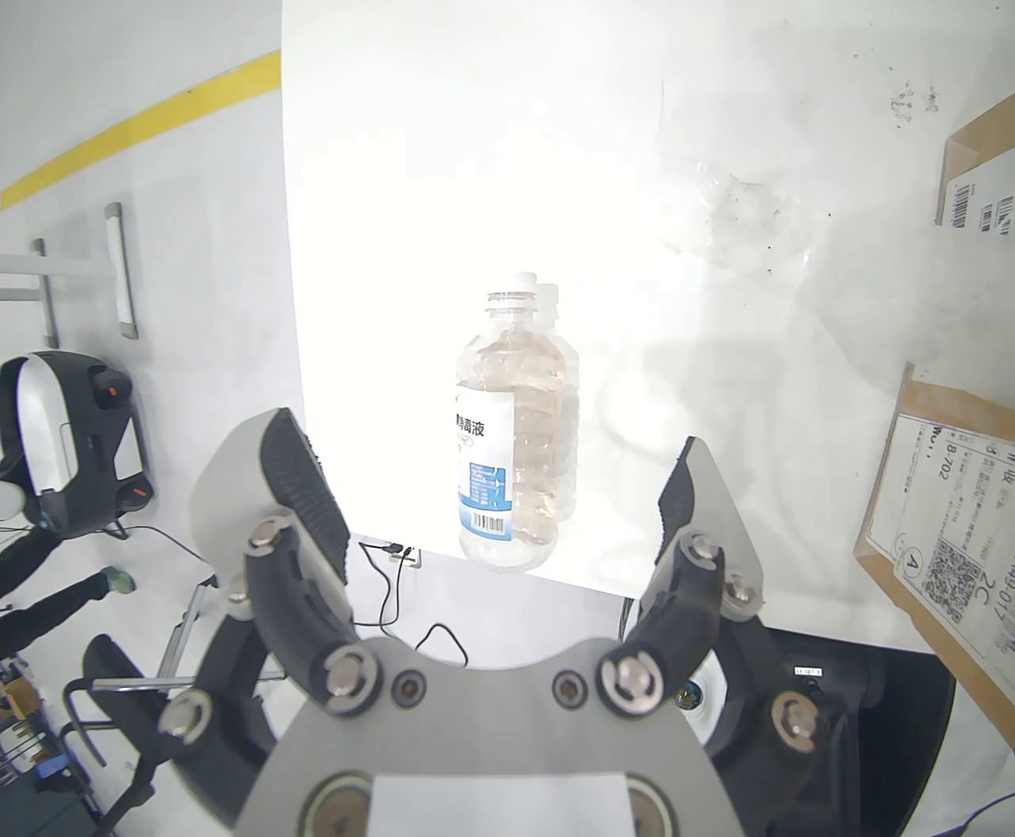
<question>distance from camera to the white label @ [484, 417]? Tell me briefly.</question>
<answer>The white label @ [484, 417] lies at roughly 21.1 centimetres from the camera.</answer>
<question>How long is the white label @ [484, 417]? Tell me briefly.</question>
<answer>Along its longest axis, the white label @ [484, 417] measures 8.7 centimetres.</answer>
